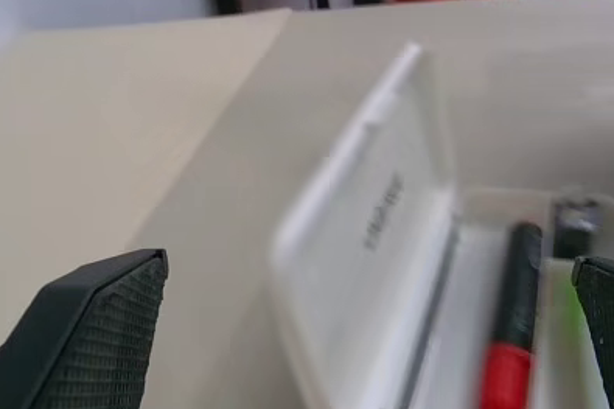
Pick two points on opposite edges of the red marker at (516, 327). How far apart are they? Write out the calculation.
Real span: about 1.5 cm
Edges: (493, 326), (532, 329)
Span in pixels = sqrt((532 - 493)^2 + (329 - 326)^2) = 39 px
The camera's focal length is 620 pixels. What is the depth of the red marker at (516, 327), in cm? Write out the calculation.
Depth = focal length * real span / span in pixels = 620 * 1.5 / 39 = 23.8 cm
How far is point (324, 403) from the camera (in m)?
0.191
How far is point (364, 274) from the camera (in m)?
0.224
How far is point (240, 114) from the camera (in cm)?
53.5
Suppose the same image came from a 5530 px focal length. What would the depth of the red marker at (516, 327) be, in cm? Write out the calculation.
Depth = focal length * real span / span in pixels = 5530 * 1.5 / 39 = 212.7 cm
